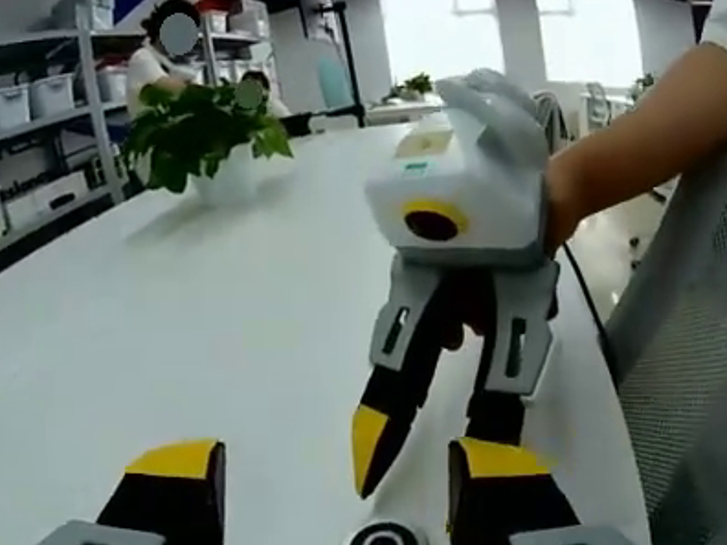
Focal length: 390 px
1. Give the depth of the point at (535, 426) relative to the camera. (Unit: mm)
approx. 216 mm
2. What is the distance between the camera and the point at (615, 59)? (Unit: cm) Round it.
approx. 427 cm
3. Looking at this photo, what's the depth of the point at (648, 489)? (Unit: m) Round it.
approx. 0.16 m
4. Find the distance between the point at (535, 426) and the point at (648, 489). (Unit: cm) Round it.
approx. 9 cm
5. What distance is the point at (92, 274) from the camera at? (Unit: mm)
approx. 560 mm
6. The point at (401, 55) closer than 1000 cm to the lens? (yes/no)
yes
